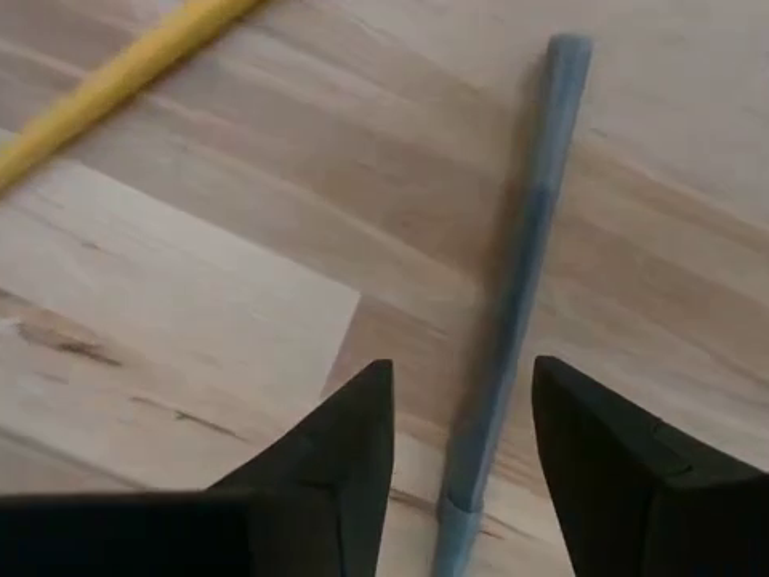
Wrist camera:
one word, left or right: which side of the slim grey pen seen at (478, 427) is the yellow pencil seen at (20, 154) on in the picture?
left
up or down in the image to move the gripper toward the slim grey pen seen at (478, 427)?
down
From what you can see on screen, is the slim grey pen seen at (478, 427) up or down from the yellow pencil seen at (20, 154)?
down
